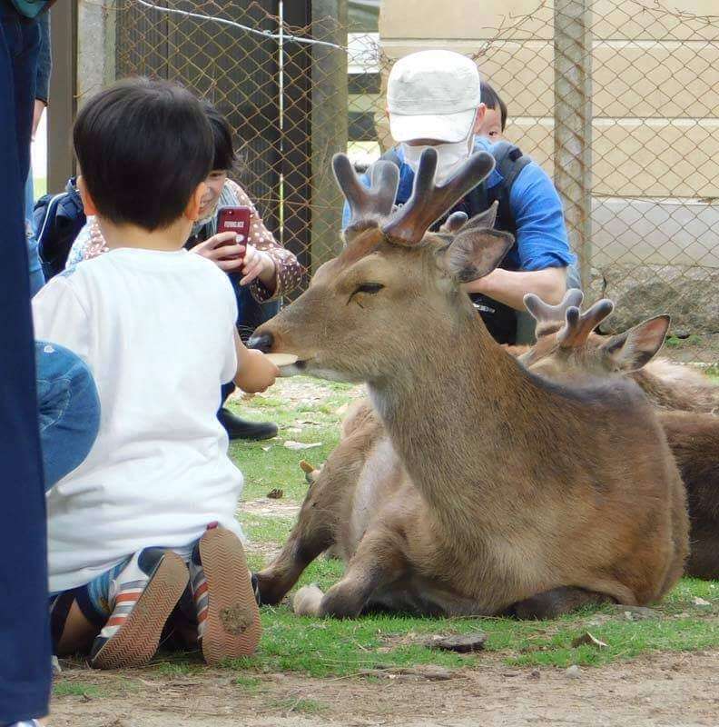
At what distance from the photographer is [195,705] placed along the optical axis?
5.92 metres

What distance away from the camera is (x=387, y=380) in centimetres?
878

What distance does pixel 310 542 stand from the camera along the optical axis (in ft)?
32.8

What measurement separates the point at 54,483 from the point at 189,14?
10998 mm

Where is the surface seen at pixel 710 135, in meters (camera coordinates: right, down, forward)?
(2.62, -1.70, 20.86)

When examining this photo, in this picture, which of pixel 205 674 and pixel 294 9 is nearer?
pixel 205 674

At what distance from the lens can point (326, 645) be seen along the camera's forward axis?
7176 millimetres

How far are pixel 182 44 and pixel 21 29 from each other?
14888 mm

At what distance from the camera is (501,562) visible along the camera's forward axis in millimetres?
8523

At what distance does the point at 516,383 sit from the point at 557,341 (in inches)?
90.5

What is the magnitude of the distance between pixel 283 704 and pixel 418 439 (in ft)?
9.00

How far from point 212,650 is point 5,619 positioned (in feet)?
7.56

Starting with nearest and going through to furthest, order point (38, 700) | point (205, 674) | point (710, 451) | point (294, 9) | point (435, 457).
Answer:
1. point (38, 700)
2. point (205, 674)
3. point (435, 457)
4. point (710, 451)
5. point (294, 9)

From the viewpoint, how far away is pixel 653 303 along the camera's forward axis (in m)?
21.2

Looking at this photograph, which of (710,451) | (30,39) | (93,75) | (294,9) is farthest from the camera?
(294,9)

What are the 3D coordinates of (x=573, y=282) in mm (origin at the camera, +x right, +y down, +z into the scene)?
(1162, -441, 15156)

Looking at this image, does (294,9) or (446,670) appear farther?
(294,9)

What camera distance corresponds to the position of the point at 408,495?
9.25 metres

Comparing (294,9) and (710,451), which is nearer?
(710,451)

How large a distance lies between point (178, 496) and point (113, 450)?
0.20 meters

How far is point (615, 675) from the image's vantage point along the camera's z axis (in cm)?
677

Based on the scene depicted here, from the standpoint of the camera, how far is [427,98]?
1249 centimetres

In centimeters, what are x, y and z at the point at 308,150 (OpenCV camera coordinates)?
(-39, -161, 2112)
